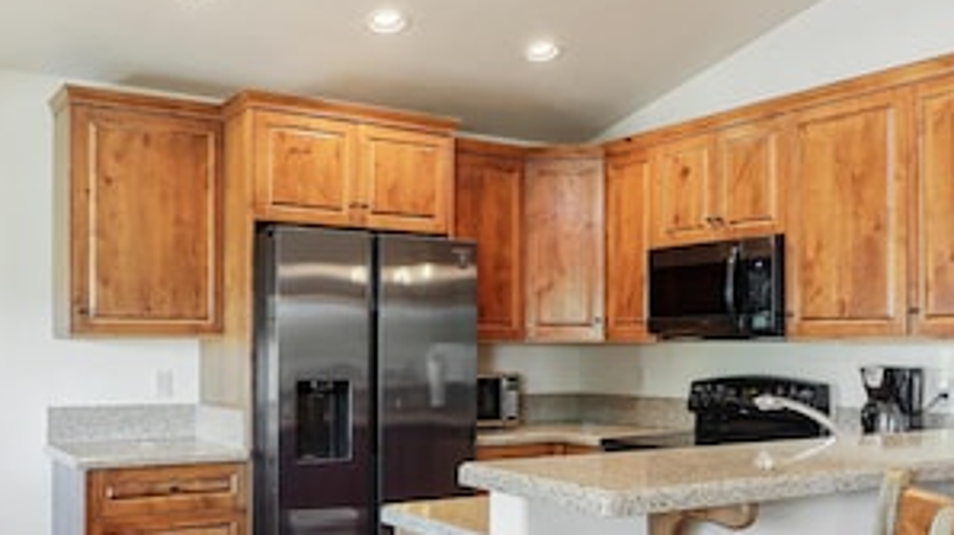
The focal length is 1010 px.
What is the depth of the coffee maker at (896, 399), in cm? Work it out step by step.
Opposite edges: (892, 365), (892, 433)
True size ≈ 27.0 cm
Size in pixels = 433 - 365 = 68 px
Depth = focal length * true size / size in pixels = 1010 * 27.0 / 68 = 401.0 cm
